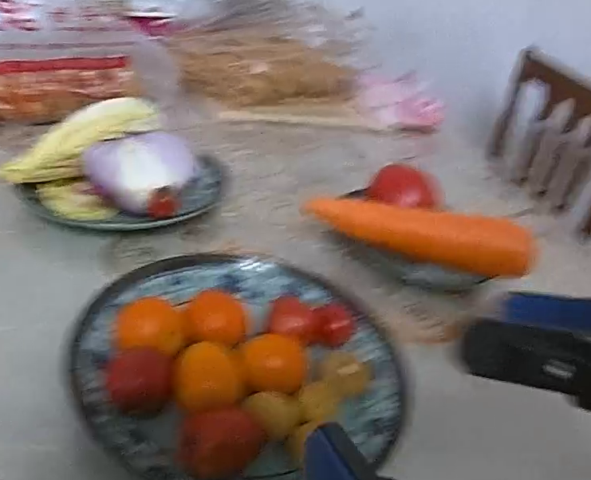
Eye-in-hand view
distance from camera to the surface at (407,457): 23 cm
farther item, the surface at (252,202) vs the surface at (176,475): the surface at (252,202)
the surface at (366,303) camera depth: 33 cm
farther from lens, the surface at (302,76) or the surface at (43,376): the surface at (302,76)
the surface at (302,76) → the surface at (252,202) length: 33 cm
